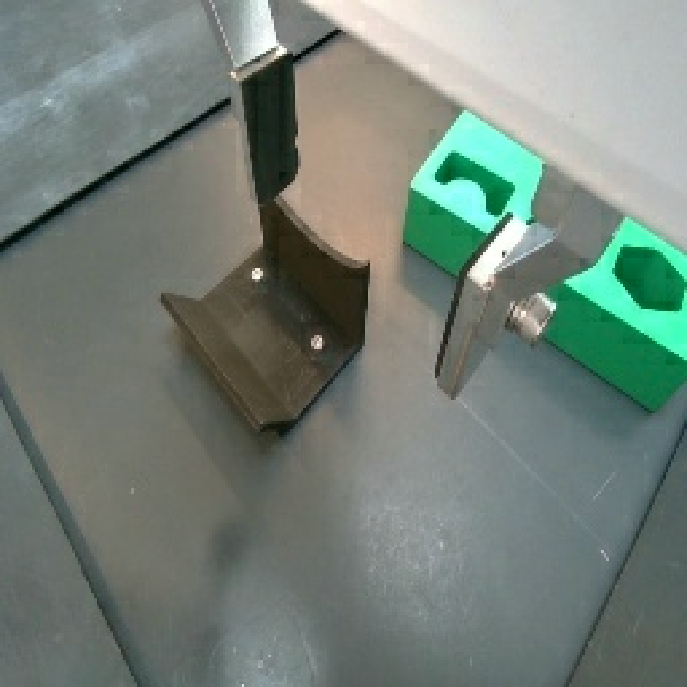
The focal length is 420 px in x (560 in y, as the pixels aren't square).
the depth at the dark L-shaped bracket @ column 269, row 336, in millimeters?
341

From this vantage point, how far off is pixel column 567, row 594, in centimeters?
26.6

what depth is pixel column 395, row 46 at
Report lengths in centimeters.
8.5

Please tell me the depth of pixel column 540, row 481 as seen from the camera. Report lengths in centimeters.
29.7

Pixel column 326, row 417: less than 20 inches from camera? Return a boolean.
true

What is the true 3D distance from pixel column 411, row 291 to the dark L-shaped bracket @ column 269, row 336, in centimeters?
12.9

